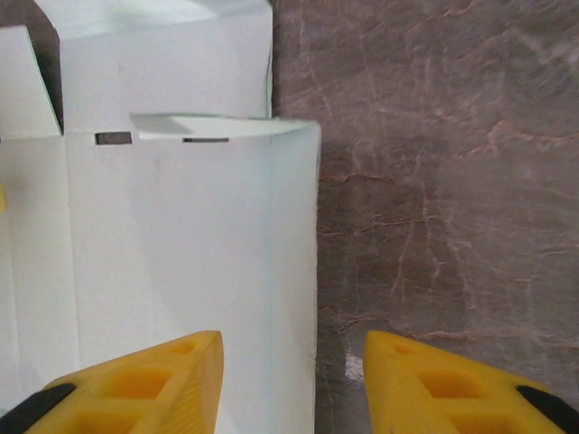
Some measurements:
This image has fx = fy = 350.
Going 30 mm along the direction the fingers point: short of the paper box at pixel <167, 232> still? Return a boolean. Answer: True
Horizontal and vertical move so the jaws point at the paper box at pixel <167, 232> in mm? Answer: Left 53 mm, then up 0 mm
